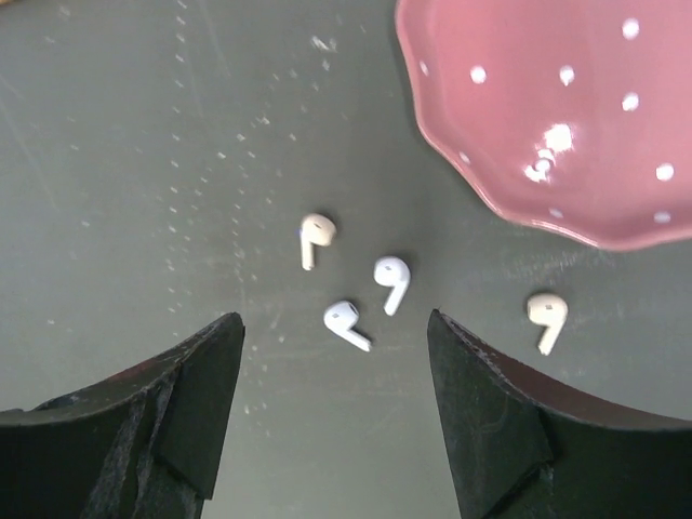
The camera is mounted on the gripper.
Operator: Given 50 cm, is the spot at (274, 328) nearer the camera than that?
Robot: yes
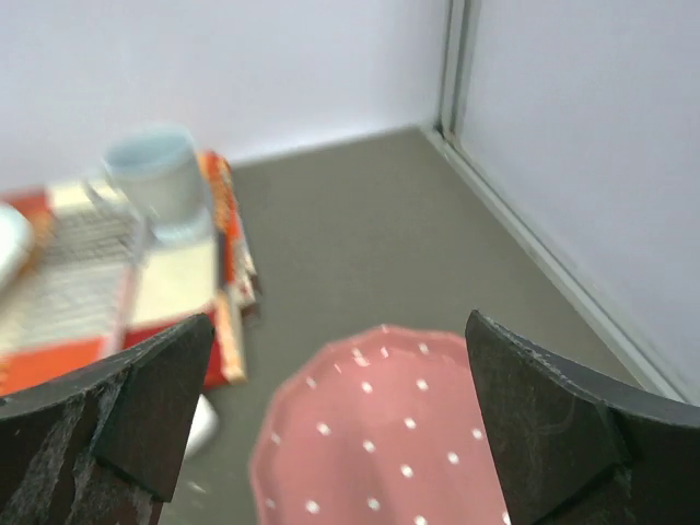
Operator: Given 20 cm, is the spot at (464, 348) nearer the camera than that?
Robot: no
